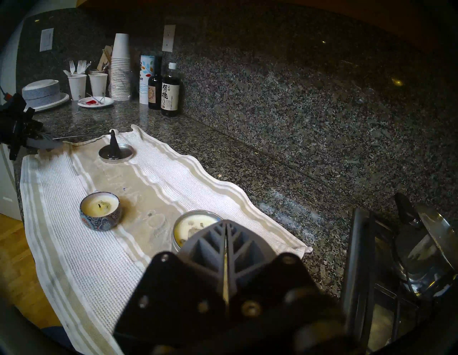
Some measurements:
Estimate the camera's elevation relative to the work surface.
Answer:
It's 25.0 cm up.
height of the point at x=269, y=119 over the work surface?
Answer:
It's 11.8 cm up.
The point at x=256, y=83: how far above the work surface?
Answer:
Its height is 20.8 cm.
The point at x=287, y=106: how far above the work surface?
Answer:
It's 17.3 cm up.
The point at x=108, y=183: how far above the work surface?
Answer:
Its height is 0.0 cm.
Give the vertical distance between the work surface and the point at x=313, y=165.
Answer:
It's 4.2 cm up.
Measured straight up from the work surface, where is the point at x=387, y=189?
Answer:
It's 8.5 cm up.
